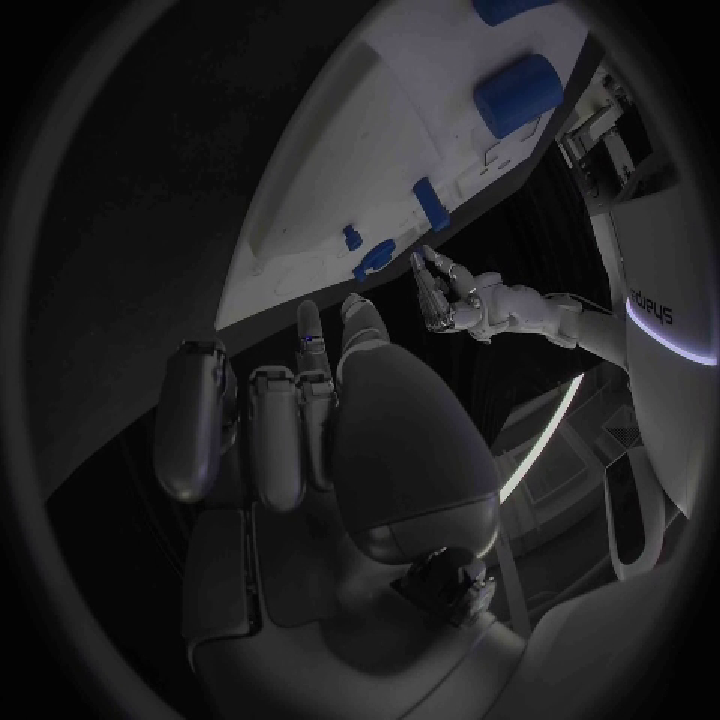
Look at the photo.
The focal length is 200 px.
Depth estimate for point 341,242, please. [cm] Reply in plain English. Roughly 18.5cm from the viewpoint.
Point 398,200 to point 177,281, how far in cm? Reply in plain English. approx 19.6cm
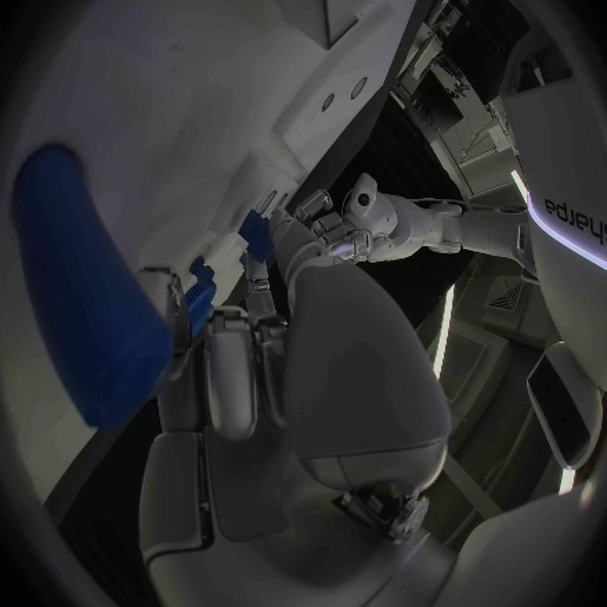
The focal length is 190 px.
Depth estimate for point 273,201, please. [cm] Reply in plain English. Roughly 17.5cm from the viewpoint.
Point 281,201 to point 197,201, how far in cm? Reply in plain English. approx 12.6cm
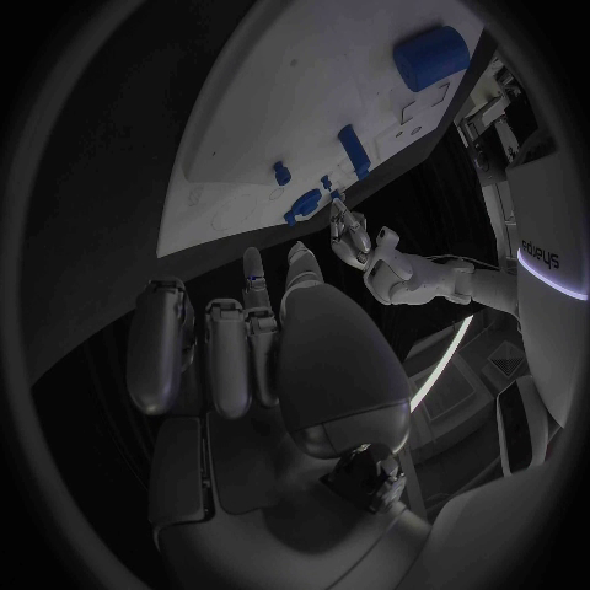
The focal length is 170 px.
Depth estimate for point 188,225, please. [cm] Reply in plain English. Roughly 16.4cm from the viewpoint.
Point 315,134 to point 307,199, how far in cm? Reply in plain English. approx 17.2cm
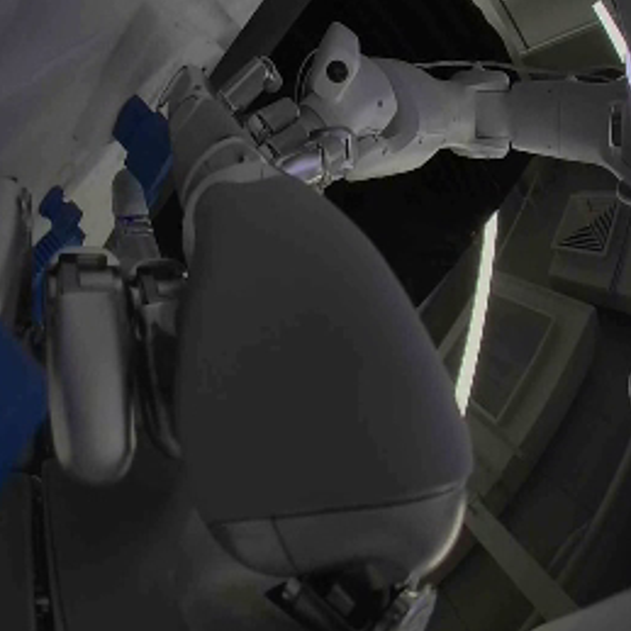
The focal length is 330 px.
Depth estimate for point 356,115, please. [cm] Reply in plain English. Roughly 30.4cm from the viewpoint.
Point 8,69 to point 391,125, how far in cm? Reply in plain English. approx 39.2cm
